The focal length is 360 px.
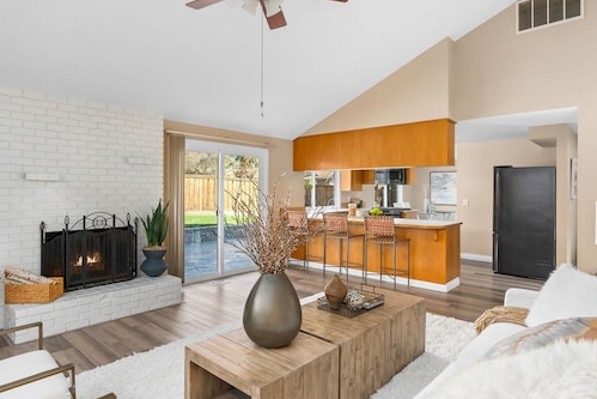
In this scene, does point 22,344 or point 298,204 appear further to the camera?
point 298,204

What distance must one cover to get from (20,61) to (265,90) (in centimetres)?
281

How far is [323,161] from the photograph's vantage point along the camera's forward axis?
6571mm

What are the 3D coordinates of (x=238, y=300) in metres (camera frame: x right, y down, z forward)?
(-0.76, 1.26, 4.52)

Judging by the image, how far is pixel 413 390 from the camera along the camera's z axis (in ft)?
8.14

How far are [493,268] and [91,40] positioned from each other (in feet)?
21.8

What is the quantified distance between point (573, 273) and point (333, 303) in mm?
1475

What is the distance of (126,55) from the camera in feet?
11.7

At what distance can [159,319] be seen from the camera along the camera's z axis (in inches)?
149

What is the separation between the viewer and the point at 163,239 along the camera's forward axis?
14.6 ft

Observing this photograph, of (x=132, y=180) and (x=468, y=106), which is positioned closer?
(x=132, y=180)

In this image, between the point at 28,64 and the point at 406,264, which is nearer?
the point at 28,64

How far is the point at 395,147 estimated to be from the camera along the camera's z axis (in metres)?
5.68

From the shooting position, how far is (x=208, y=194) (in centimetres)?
561

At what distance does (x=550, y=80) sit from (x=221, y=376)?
514 cm

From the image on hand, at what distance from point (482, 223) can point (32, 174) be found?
7379 mm

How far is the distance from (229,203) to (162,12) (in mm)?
3112

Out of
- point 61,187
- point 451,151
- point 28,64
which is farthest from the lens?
point 451,151

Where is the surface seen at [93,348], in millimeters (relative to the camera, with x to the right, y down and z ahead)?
(-1784, 1290, 3063)

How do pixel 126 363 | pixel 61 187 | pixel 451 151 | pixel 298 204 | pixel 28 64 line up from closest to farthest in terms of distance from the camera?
pixel 126 363, pixel 28 64, pixel 61 187, pixel 451 151, pixel 298 204

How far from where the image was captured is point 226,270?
5.84 metres

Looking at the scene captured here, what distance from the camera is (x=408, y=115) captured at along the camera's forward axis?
18.1ft

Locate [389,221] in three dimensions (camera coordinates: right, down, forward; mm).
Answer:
(1260, 298, 5160)
